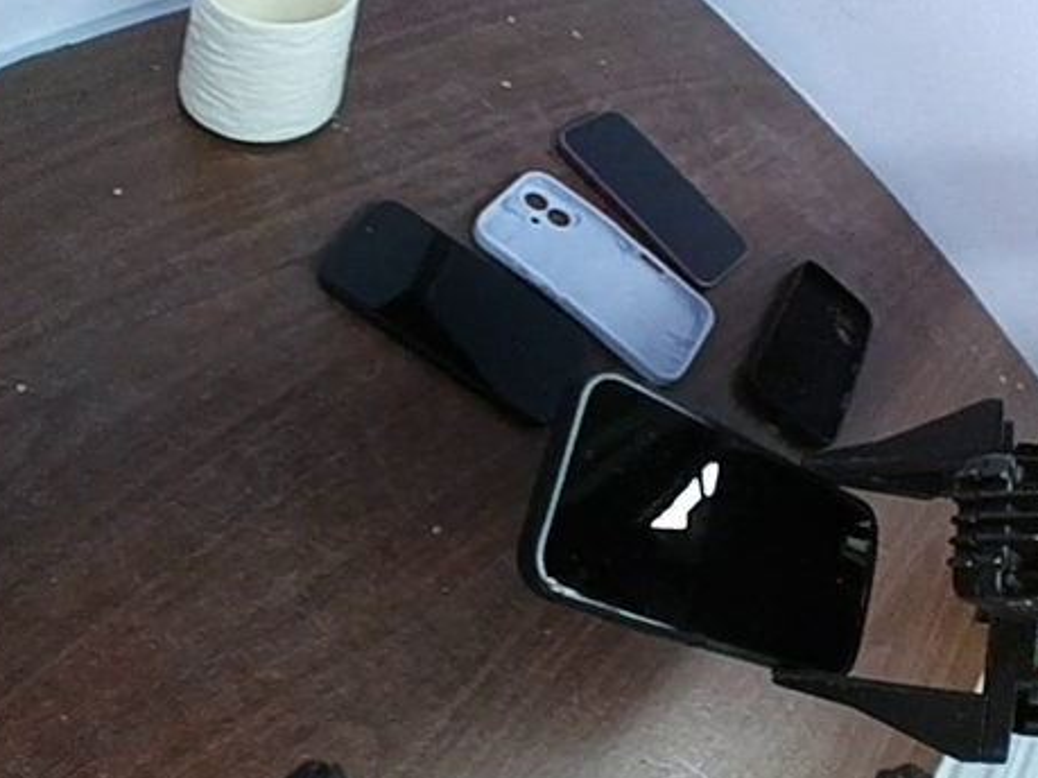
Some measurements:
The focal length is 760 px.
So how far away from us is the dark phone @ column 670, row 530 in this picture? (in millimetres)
About 234 mm from the camera.
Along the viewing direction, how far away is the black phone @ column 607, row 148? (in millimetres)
511 mm or so.
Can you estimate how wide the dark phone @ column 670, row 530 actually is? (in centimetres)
Roughly 7.0 cm.
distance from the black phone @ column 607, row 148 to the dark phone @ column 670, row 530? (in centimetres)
35.7 cm
